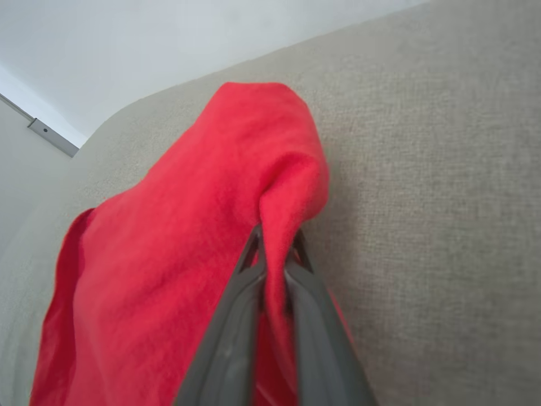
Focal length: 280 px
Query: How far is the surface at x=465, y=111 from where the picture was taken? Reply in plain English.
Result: From where the picture was taken, the surface at x=465, y=111 is about 0.143 m away.
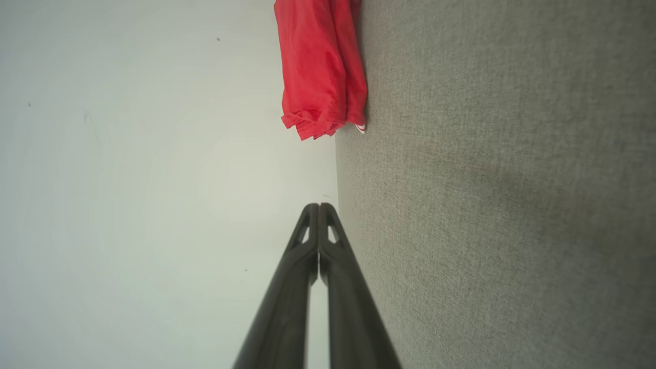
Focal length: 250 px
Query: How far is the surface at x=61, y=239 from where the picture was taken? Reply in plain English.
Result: From where the picture was taken, the surface at x=61, y=239 is about 0.538 m away.
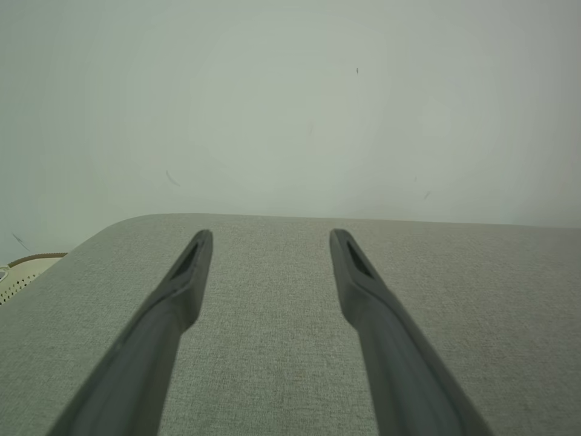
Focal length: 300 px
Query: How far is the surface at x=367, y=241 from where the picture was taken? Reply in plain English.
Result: From where the picture was taken, the surface at x=367, y=241 is about 0.402 m away.
